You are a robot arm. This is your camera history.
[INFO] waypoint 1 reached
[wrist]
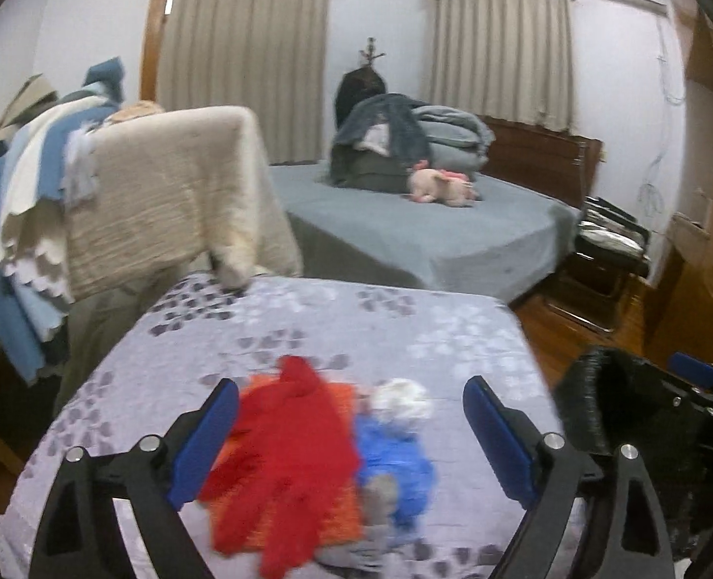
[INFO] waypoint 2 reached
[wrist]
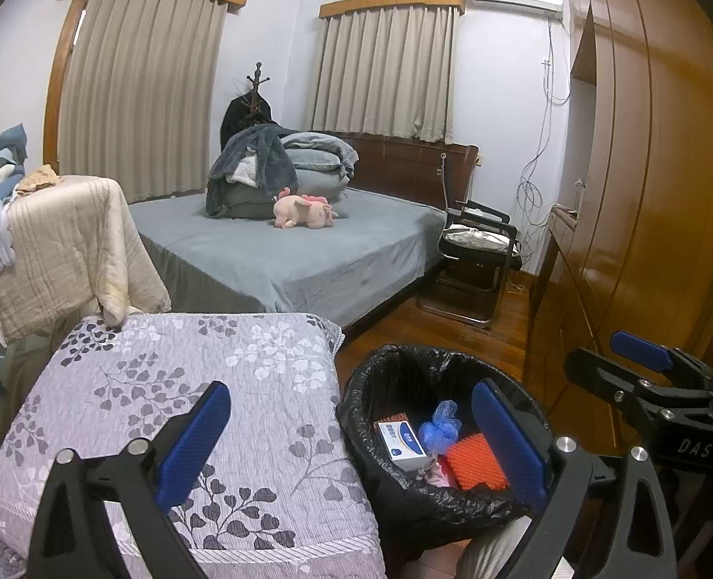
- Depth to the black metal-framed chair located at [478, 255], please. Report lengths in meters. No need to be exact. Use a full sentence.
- The black metal-framed chair located at [478, 255] appears at a camera distance of 1.55 m.
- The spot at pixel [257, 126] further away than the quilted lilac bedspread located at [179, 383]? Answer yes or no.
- yes
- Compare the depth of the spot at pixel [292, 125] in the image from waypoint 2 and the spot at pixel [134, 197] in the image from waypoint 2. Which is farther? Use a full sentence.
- Between the spot at pixel [292, 125] in the image from waypoint 2 and the spot at pixel [134, 197] in the image from waypoint 2, the one lying at greater depth is the spot at pixel [292, 125] in the image from waypoint 2.
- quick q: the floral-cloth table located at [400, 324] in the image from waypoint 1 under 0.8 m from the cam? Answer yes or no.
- yes
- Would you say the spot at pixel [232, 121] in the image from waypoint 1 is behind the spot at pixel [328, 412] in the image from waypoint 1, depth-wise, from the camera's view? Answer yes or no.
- yes
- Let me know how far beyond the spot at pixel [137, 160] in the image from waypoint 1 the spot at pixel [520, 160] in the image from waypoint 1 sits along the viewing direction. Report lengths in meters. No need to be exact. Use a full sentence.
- Relative to the camera, the spot at pixel [520, 160] in the image from waypoint 1 is deeper than the spot at pixel [137, 160] in the image from waypoint 1 by 1.75 m.
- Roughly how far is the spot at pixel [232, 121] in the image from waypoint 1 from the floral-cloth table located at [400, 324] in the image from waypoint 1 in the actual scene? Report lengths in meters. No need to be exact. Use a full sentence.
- The direct distance between the spot at pixel [232, 121] in the image from waypoint 1 and the floral-cloth table located at [400, 324] in the image from waypoint 1 works out to 0.43 m.
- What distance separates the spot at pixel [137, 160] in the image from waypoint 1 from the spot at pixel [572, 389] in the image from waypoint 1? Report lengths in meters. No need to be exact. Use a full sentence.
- The segment joining the spot at pixel [137, 160] in the image from waypoint 1 and the spot at pixel [572, 389] in the image from waypoint 1 has a length of 0.68 m.
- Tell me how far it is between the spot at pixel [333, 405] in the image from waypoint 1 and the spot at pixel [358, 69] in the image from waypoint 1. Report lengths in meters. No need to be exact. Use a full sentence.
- The distance of the spot at pixel [333, 405] in the image from waypoint 1 from the spot at pixel [358, 69] in the image from waypoint 1 is about 3.14 m.
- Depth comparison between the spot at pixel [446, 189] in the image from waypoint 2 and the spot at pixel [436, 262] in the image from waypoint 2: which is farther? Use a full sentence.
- Of the pair the spot at pixel [446, 189] in the image from waypoint 2 and the spot at pixel [436, 262] in the image from waypoint 2, the one farther out is the spot at pixel [436, 262] in the image from waypoint 2.
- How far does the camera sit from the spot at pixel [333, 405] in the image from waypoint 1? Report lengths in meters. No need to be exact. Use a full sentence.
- Seen from the camera, the spot at pixel [333, 405] in the image from waypoint 1 lies at a depth of 0.23 m.
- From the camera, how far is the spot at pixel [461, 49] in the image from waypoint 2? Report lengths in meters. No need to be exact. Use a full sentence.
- The photo places the spot at pixel [461, 49] in the image from waypoint 2 at a depth of 1.93 m.
